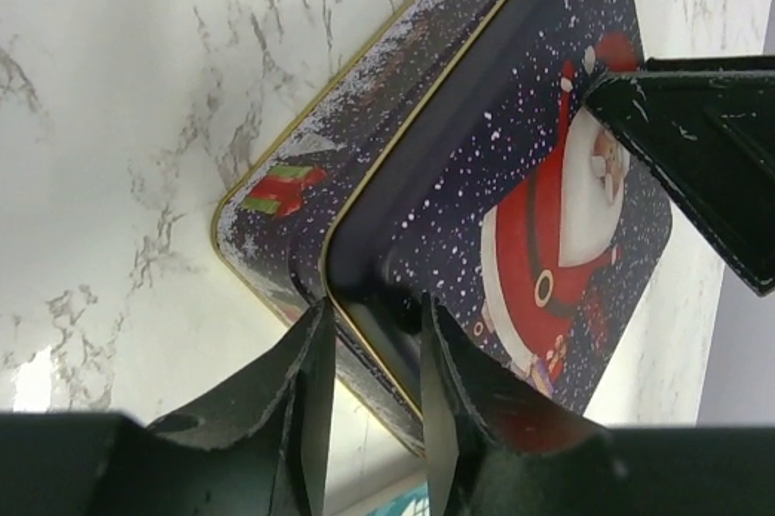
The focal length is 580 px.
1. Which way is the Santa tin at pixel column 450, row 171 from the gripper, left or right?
I'd say right.
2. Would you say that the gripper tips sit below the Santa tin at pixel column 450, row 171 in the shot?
Yes.
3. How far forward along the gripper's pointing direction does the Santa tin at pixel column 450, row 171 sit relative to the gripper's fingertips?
About 2.9 cm along the axis.
